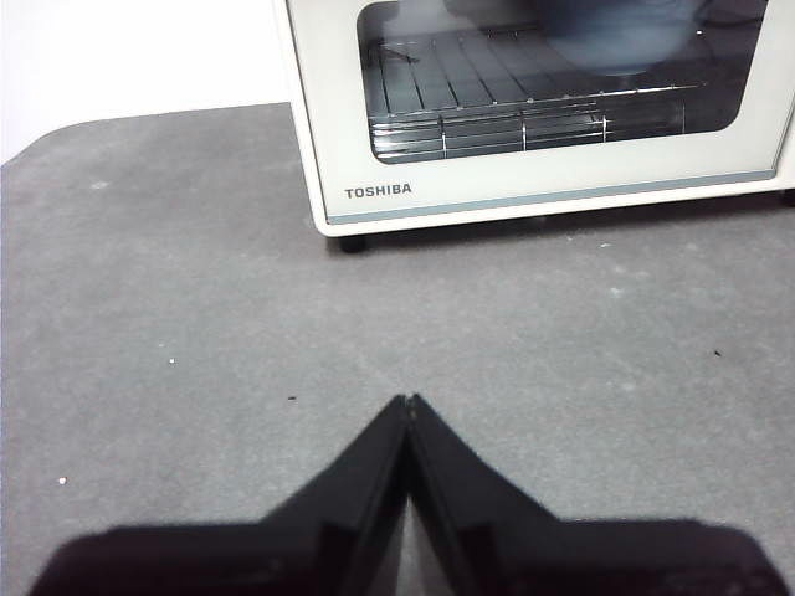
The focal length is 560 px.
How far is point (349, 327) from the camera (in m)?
0.322
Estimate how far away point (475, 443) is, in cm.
24.9
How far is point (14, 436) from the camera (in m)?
0.272
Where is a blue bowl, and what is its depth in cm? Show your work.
Position in the image: (615, 32)
Endpoints: (547, 37), (688, 37)
Apparent span = 688 - 547 = 141 px
Real span ≈ 8.0 cm
Distance = focal length · real span / apparent span = 560 · 8.0 / 141 = 31.8 cm
